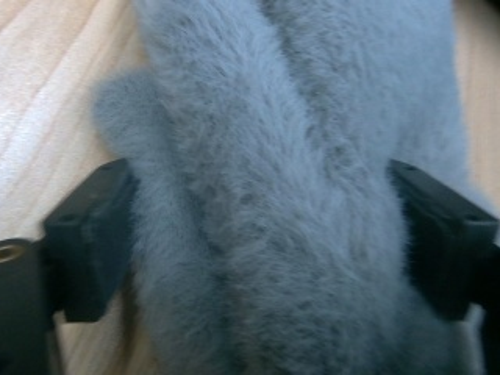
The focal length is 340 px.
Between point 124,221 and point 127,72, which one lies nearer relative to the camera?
point 124,221

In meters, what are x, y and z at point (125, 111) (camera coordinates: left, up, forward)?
(0.036, 0.022, 0.096)

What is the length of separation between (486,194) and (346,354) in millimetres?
142

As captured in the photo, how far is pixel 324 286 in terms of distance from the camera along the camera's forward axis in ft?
0.26

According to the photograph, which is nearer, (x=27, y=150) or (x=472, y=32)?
(x=27, y=150)

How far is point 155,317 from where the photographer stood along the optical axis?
0.08 meters

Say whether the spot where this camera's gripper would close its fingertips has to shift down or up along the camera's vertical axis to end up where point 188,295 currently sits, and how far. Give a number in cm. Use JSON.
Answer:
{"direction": "down", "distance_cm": 2.5}

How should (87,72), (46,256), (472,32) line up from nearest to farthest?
(46,256) < (87,72) < (472,32)

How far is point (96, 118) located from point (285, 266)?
0.233 feet

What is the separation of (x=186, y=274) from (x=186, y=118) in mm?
41

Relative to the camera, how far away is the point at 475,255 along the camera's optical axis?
7.2 cm

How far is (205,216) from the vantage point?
8.9cm

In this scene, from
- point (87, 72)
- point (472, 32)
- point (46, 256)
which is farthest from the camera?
point (472, 32)

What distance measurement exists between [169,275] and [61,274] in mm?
27

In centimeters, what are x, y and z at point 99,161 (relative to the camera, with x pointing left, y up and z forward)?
(4.4, 0.7, 9.6)

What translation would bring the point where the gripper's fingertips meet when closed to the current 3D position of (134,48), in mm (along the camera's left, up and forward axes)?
(46, 54, 11)

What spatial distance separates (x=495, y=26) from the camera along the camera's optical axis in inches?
9.45

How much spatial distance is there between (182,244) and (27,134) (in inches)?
2.31

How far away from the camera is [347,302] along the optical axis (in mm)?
80

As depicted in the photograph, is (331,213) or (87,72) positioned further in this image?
(87,72)

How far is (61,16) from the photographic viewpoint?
114 millimetres

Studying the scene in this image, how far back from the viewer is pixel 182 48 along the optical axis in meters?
0.09

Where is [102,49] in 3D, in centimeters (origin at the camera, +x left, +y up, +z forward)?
(5.2, 4.9, 11.7)

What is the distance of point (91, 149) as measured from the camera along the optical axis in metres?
0.10

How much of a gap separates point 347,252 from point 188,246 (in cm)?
4.0

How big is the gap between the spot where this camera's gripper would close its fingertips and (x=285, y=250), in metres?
0.03

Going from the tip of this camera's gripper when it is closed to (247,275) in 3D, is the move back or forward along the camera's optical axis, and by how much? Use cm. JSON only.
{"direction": "back", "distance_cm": 3.1}
